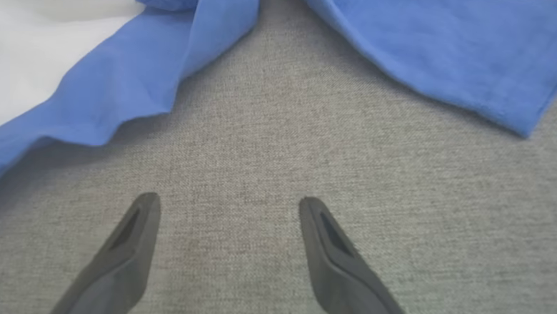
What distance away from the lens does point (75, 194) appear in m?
0.141

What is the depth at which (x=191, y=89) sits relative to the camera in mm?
174

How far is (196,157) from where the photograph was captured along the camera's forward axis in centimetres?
14.8

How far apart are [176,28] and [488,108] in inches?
6.17

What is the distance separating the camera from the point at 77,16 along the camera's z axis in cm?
22.3

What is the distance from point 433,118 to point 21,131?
0.180 meters

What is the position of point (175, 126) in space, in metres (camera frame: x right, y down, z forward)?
(-0.047, -0.014, 0.160)

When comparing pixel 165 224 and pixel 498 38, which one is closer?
pixel 165 224

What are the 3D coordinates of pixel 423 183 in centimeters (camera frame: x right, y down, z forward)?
(5.0, 1.0, 13.4)

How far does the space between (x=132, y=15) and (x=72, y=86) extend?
7.6 cm

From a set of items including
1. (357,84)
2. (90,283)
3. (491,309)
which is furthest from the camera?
(357,84)

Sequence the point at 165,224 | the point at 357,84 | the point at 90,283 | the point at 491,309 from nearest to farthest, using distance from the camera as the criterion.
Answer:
the point at 90,283, the point at 491,309, the point at 165,224, the point at 357,84

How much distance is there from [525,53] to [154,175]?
167mm

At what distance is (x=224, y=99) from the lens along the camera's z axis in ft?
0.553

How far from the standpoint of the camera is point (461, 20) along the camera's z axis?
188 millimetres

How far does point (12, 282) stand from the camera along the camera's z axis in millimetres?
119

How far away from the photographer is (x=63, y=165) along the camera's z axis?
150mm

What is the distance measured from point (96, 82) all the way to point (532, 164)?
18.7cm

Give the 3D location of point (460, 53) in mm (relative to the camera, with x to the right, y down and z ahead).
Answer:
(79, -45, 172)

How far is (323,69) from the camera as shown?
0.575 ft

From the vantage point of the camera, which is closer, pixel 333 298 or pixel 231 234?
pixel 333 298

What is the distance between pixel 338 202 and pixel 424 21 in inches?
4.41

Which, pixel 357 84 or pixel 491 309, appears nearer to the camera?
pixel 491 309
